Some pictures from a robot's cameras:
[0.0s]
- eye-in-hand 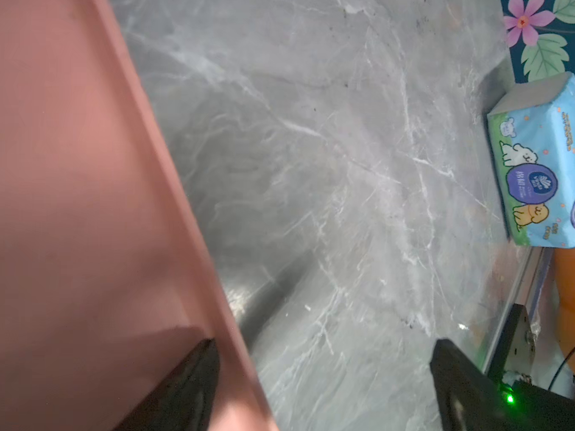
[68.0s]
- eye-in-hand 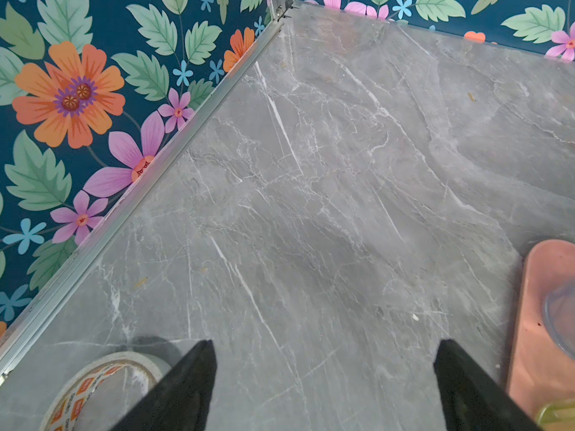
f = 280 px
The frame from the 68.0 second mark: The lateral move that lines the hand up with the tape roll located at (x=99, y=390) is 17.9 cm left.
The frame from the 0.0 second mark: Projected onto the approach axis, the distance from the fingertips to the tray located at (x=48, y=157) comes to 0.8 cm.
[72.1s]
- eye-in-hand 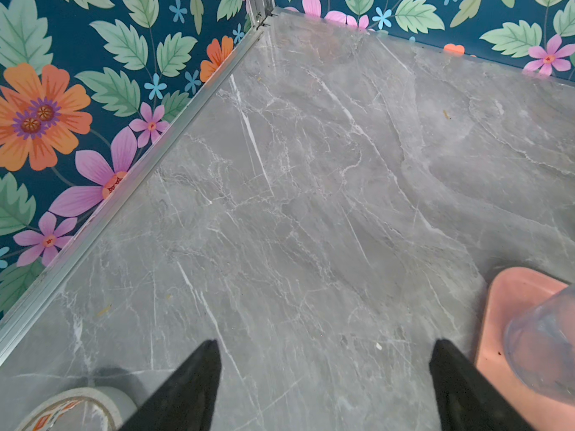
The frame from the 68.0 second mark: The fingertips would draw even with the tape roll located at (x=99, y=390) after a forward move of 7.7 cm.
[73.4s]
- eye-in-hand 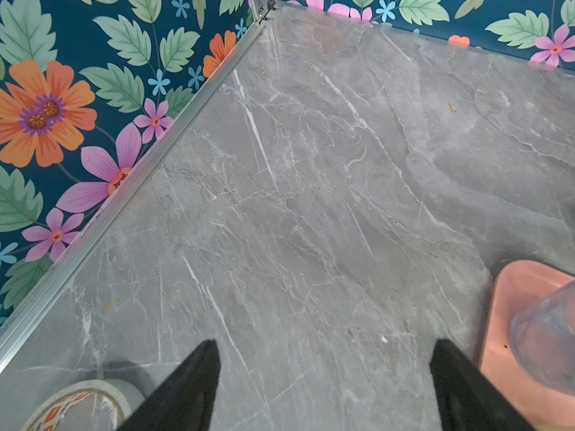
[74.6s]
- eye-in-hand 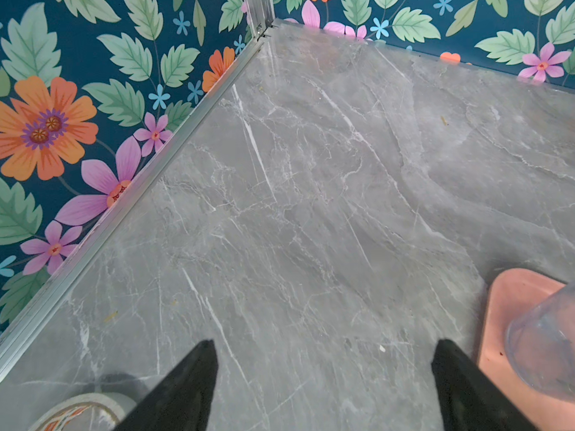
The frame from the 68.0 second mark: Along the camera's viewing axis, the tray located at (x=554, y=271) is 25.9 cm out.
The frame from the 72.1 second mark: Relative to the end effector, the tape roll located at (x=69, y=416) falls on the left.
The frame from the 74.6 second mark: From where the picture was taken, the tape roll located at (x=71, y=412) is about 22.5 cm away.
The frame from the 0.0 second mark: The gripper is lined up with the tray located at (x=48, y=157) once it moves 7.0 cm left and 6.3 cm up.
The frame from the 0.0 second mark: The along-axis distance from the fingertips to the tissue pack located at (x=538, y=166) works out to 17.4 cm.
